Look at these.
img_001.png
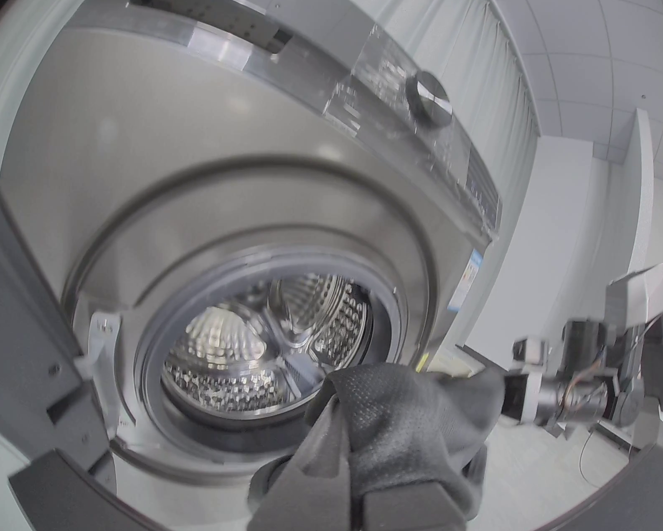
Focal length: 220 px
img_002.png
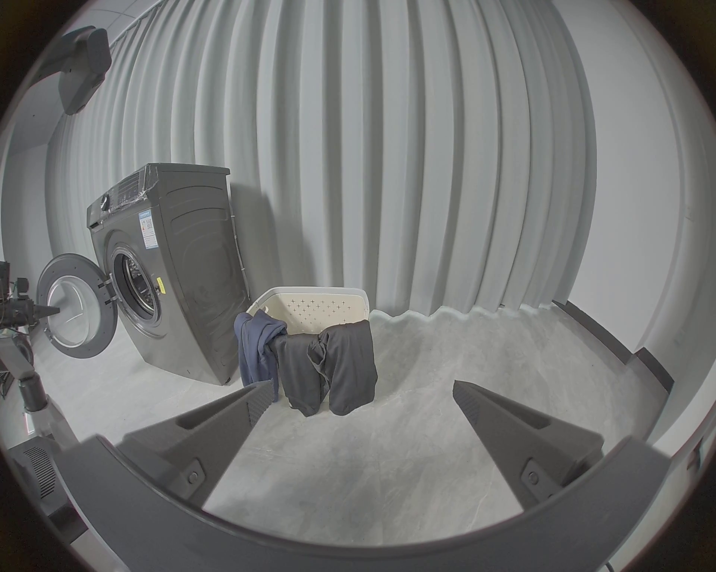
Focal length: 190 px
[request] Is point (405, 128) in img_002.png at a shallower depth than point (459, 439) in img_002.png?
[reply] No
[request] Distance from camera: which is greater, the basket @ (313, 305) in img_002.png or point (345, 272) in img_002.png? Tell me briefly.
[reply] The farther one is point (345, 272) in img_002.png.
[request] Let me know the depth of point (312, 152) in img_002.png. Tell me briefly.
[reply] The camera is 75.9 cm from point (312, 152) in img_002.png.
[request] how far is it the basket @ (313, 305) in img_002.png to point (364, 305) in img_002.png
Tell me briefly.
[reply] Straight line: 20.5 cm.
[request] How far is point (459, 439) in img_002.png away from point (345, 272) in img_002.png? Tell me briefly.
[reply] About 89.8 cm apart.
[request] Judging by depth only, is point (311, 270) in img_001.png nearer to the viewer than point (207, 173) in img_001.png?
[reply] No
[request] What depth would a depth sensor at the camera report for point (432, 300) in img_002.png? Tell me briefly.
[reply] The camera is 106.6 cm from point (432, 300) in img_002.png.
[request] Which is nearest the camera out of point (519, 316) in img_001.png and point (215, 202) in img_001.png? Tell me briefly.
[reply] It's point (215, 202) in img_001.png.
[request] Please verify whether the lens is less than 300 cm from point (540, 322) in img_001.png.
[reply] Yes
